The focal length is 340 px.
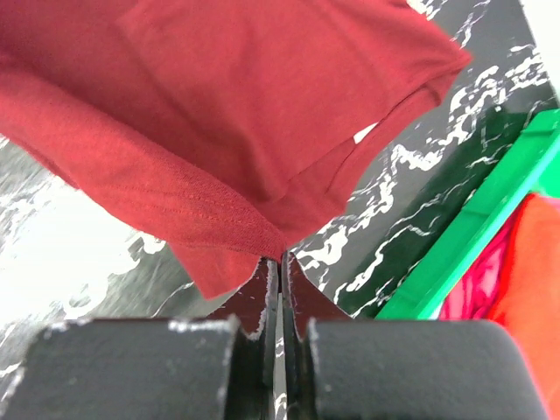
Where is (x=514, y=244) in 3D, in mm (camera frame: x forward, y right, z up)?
(358, 244, -33)

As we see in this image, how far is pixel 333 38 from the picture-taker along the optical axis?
0.310m

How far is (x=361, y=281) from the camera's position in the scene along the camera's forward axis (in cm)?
37.5

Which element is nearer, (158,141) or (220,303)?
(158,141)

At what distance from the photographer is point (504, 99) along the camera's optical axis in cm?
40.4

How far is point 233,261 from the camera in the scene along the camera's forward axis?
30.0cm

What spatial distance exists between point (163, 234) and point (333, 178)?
0.186 metres

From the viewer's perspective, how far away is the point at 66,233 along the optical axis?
265 millimetres

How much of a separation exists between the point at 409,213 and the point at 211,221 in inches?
10.77

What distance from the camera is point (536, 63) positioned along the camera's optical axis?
413mm

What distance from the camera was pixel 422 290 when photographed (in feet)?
1.185

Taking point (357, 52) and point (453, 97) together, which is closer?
point (357, 52)

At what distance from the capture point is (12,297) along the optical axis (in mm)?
260

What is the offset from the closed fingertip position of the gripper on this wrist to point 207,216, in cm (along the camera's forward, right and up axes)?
(2.3, -3.6, 1.8)

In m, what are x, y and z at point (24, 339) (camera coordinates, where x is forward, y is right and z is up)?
(0.268, -0.205, -0.099)

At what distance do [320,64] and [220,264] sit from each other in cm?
20.1

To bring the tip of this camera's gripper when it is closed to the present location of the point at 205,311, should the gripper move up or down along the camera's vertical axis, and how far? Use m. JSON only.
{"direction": "down", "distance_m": 0.072}

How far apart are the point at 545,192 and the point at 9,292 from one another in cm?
58.6

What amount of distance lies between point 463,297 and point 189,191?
317mm

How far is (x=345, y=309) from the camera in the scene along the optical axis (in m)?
0.374

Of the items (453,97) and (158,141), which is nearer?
(158,141)

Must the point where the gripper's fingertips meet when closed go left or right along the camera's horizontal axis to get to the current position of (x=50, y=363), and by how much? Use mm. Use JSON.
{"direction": "left", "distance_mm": 20}

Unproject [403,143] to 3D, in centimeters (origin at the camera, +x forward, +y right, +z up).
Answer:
(36.3, 12.8, 7.4)

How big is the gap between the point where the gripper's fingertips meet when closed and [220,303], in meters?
0.190

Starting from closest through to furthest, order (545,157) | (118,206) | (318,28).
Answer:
(118,206) < (318,28) < (545,157)

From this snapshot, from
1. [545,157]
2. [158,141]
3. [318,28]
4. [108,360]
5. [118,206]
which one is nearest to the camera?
[108,360]

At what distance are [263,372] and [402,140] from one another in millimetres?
352
